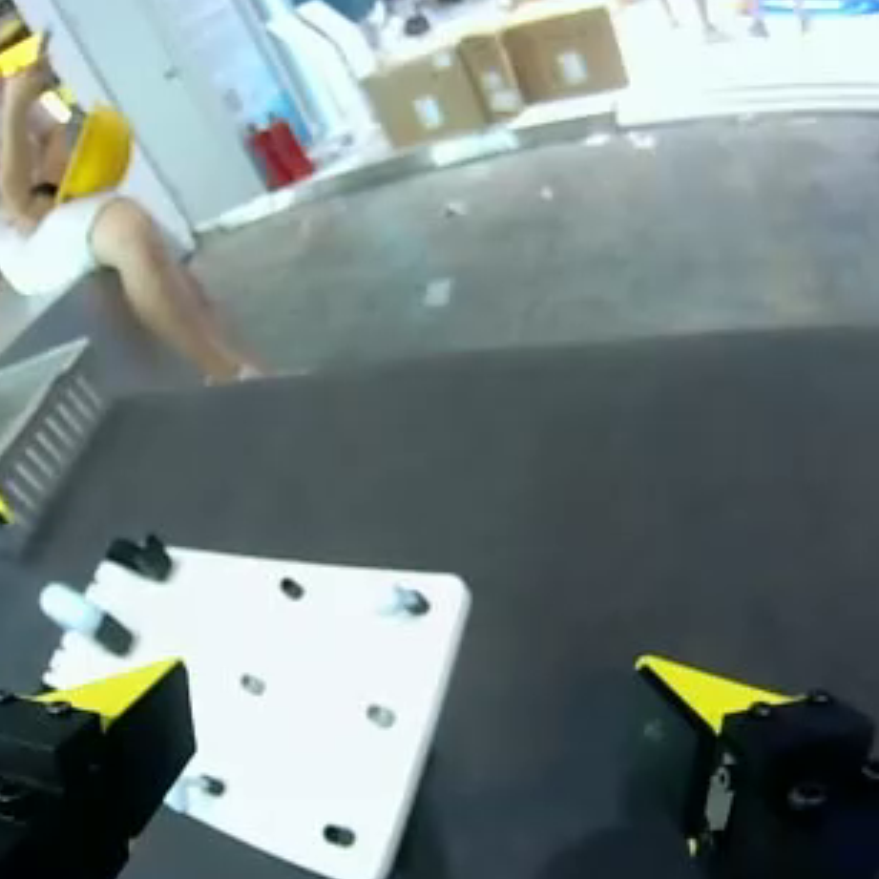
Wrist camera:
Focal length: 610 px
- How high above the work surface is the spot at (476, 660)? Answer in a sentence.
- Its height is 0 millimetres.
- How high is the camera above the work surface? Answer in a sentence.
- The camera is at 255 millimetres.
